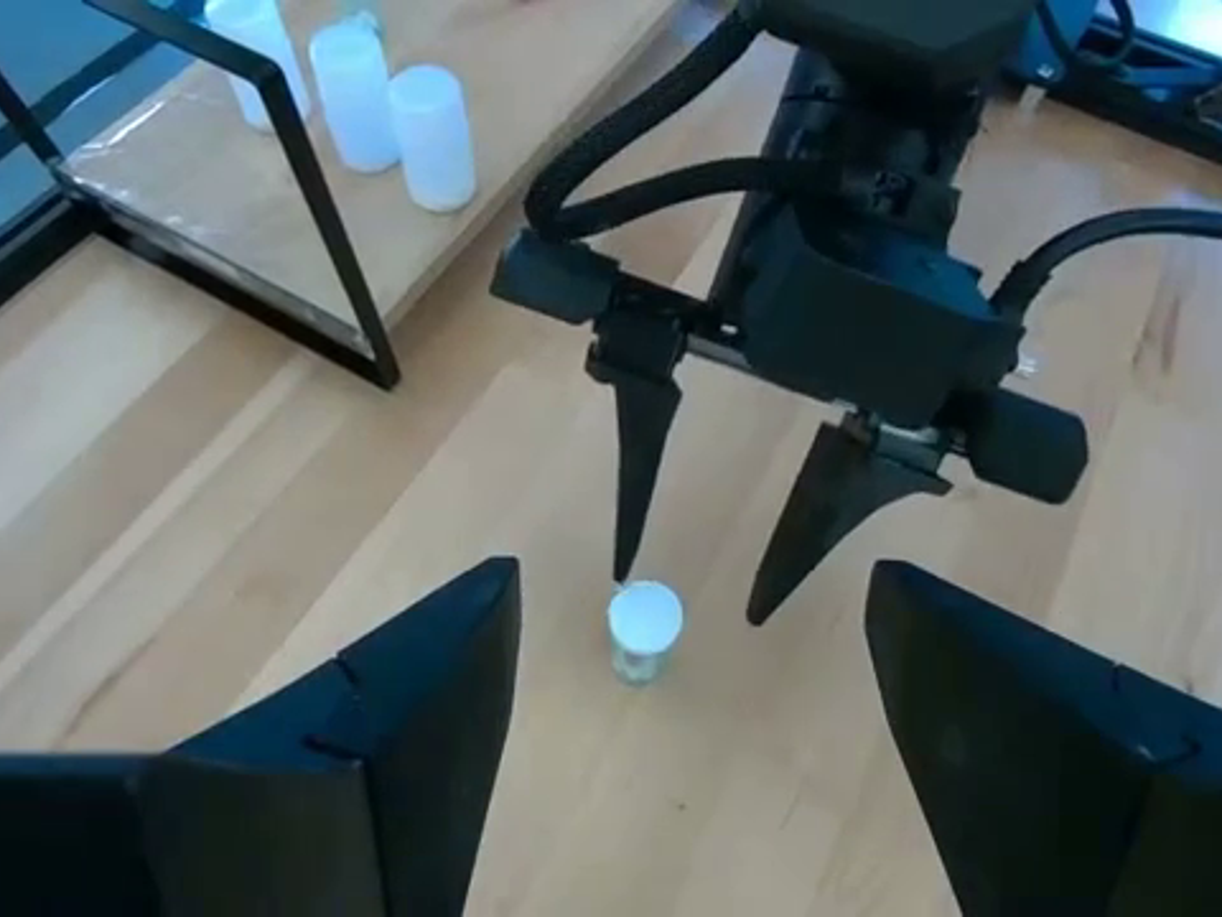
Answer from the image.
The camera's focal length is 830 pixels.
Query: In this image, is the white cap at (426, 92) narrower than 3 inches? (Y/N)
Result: Y
